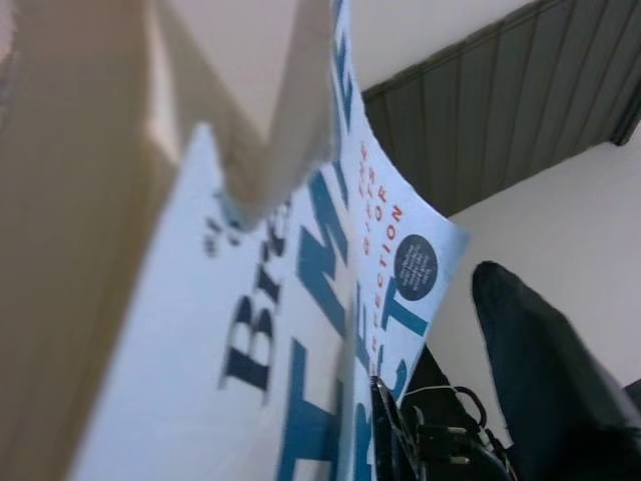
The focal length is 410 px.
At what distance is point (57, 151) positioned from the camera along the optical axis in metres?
0.060

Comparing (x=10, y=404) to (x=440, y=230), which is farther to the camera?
(x=440, y=230)

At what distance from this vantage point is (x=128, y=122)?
0.197 feet

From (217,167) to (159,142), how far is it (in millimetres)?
12

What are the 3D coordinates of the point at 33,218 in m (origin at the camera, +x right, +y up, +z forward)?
(-0.043, 0.003, 0.059)

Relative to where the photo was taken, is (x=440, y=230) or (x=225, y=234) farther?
(x=440, y=230)

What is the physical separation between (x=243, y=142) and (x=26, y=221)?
3.8 cm

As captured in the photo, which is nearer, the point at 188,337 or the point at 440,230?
the point at 188,337

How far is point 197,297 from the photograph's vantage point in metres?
0.066

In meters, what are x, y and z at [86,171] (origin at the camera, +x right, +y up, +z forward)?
(-0.035, 0.010, 0.059)

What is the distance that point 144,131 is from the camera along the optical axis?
60 millimetres

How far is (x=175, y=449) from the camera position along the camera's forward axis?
0.203ft

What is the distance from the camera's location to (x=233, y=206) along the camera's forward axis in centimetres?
7.4

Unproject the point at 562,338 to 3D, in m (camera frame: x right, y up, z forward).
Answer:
(0.042, -0.017, 0.072)

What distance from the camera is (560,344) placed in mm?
71

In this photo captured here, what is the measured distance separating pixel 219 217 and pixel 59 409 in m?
0.036

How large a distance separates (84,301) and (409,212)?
154 mm

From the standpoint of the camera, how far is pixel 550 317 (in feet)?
0.251

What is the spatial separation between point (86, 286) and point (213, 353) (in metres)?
0.022

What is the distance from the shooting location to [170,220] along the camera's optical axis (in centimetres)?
6.1
